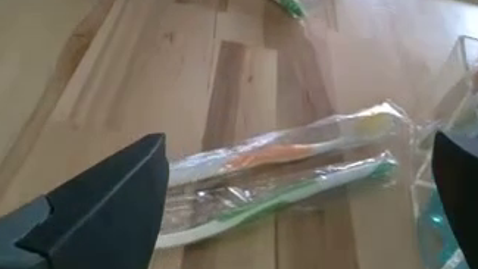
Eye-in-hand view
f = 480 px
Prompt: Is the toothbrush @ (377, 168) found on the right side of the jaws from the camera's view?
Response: yes

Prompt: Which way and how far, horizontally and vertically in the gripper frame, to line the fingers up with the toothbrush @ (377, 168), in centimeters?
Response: 5.8 right, 10.3 down

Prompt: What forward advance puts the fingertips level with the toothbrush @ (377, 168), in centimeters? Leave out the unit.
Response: 15.4

